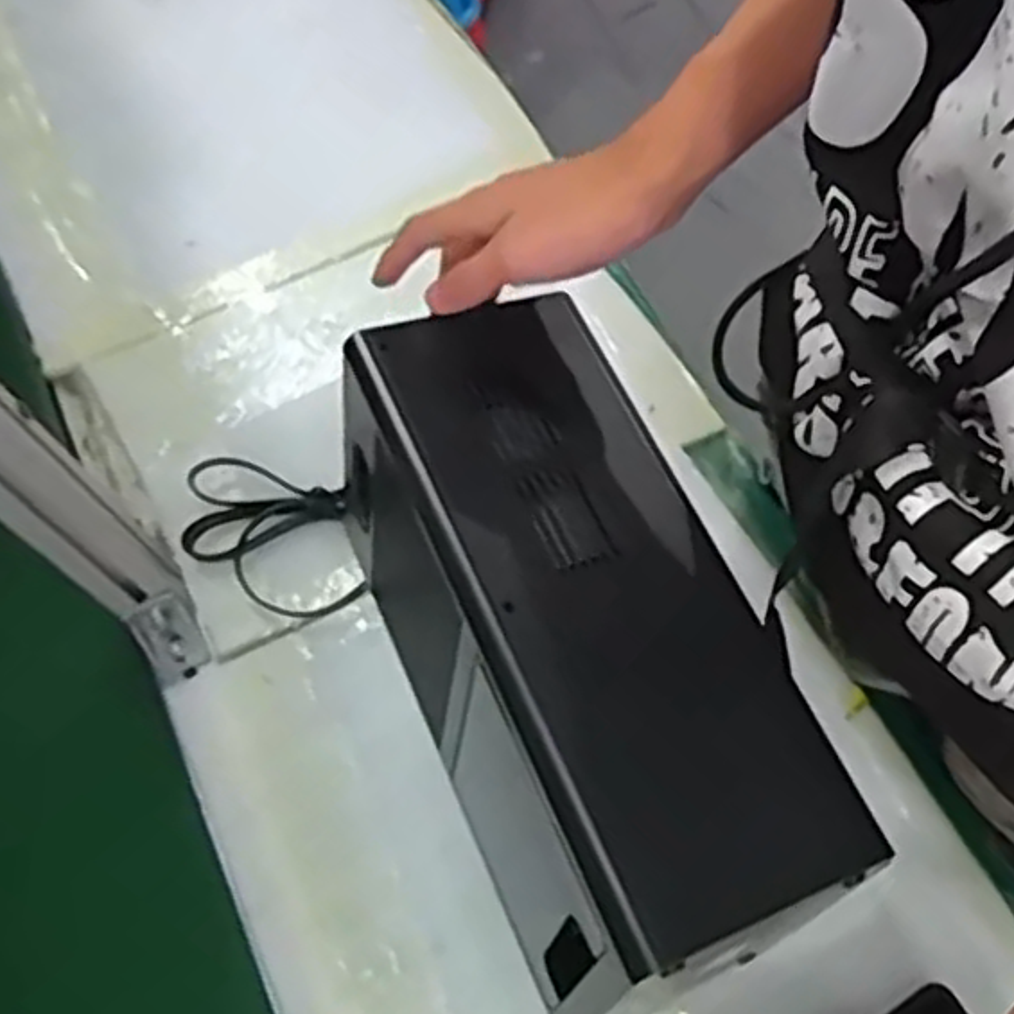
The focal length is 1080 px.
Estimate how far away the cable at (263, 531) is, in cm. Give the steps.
Endpoints: (191, 468), (365, 595)
Physical span: about 14.6 cm
Apparent span = sqrt((365 - 191)^2 + (595 - 468)^2) = 215 px
Depth = focal length * physical span / apparent span = 1080 * 14.6 / 215 = 73.3 cm
